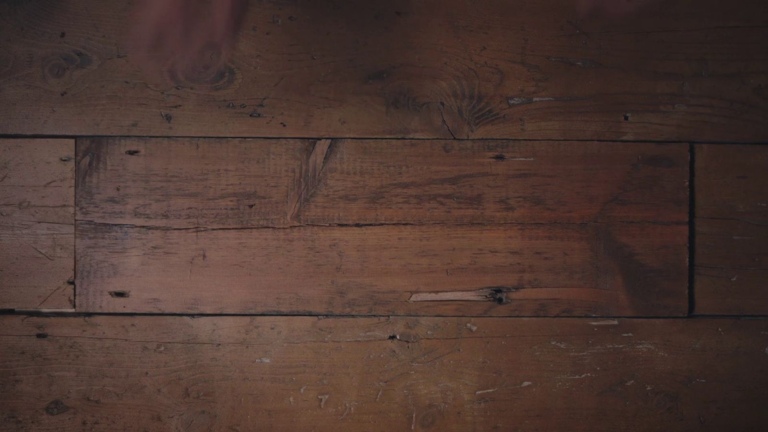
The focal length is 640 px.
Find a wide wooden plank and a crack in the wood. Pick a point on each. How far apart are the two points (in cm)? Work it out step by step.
Wide wooden plank: at (381, 226), depth ≈ 65.7 cm
Crack in the wood: at (384, 223), depth ≈ 65.7 cm
Difference in the image plane ≈ 0.4 cm
Depth difference = 65.7 - 65.7 = 0.0 cm
Distance = √(difference in the image plane² + depth difference²) = √(0.4² + 0.0²) = 0.4 cm
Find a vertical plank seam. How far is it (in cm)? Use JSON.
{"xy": [691, 229], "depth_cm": 66.6}
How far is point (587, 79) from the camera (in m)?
0.665
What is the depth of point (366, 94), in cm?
65.7
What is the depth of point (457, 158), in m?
0.658
